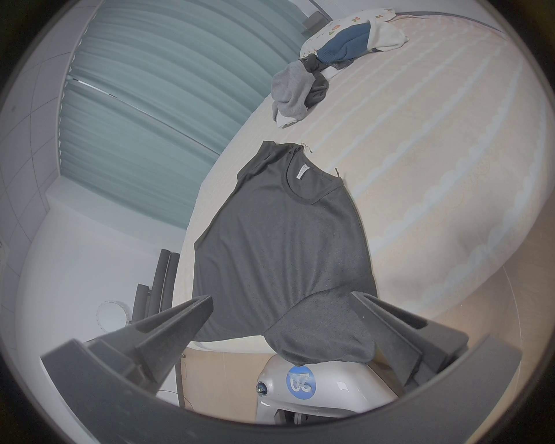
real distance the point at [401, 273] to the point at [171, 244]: 2.80 m.
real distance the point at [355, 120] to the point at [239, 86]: 1.45 m.
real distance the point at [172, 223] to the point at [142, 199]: 0.64 m.
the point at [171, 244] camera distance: 2.16 m.
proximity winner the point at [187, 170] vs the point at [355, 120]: The point at [355, 120].
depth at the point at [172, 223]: 2.24 m.
